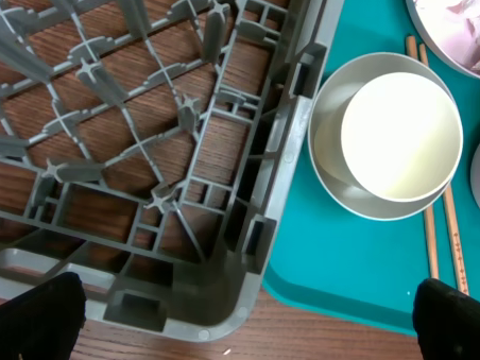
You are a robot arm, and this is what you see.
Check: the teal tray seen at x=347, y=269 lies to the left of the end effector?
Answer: No.
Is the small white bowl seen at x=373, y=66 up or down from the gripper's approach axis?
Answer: Move the gripper up.
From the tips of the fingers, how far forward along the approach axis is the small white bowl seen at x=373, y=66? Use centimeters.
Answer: 18.1 centimeters ahead.
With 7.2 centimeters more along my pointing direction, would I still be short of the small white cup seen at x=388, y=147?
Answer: Yes.
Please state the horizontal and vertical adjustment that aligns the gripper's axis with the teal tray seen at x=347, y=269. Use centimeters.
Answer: Shift 8.2 centimeters to the right and 13.1 centimeters down.
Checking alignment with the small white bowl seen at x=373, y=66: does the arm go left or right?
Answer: Should be right.
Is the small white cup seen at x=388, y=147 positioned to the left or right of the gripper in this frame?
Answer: Confirmed: right.
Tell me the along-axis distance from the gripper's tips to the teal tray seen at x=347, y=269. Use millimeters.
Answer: About 153 millimeters.
